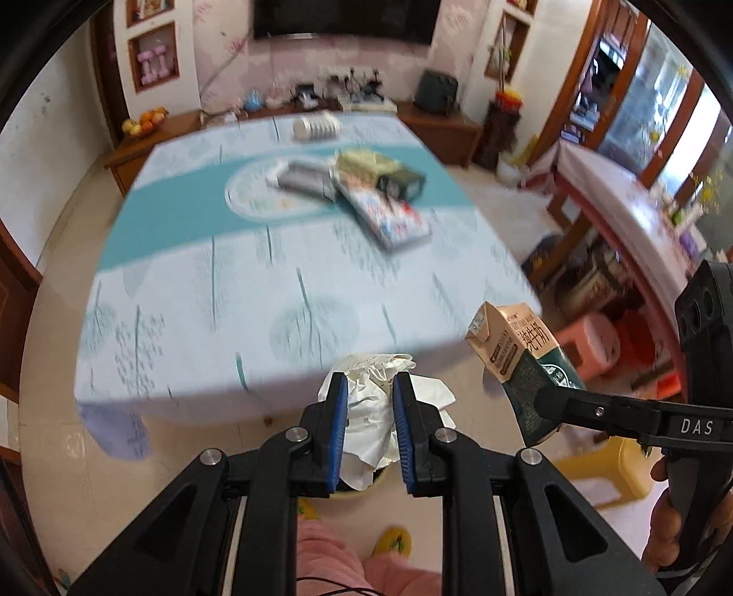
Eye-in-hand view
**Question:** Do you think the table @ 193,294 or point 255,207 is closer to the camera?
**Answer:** table @ 193,294

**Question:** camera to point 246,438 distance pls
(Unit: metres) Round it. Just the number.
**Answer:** 0.79

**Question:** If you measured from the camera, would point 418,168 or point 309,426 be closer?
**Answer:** point 309,426

